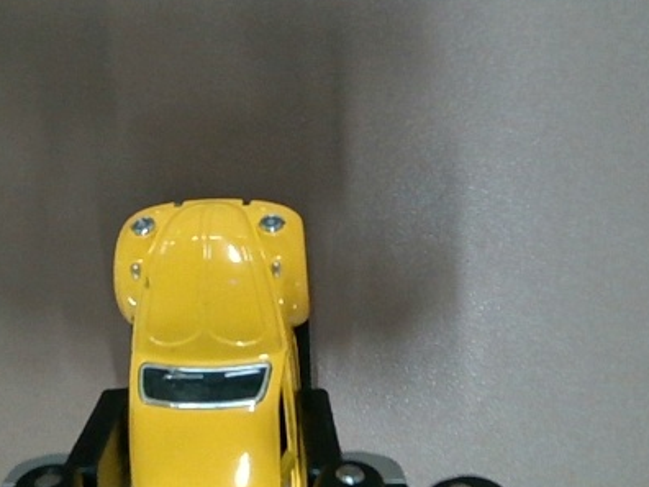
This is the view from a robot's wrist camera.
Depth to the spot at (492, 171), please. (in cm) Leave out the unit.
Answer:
16.2
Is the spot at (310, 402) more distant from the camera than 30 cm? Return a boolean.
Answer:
false
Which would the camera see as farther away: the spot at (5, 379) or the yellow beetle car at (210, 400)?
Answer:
spot at (5, 379)
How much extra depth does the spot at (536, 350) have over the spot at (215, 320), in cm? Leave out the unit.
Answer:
3.9
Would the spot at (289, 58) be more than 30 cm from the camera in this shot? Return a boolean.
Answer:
false
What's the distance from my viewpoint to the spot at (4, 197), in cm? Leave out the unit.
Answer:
16.2
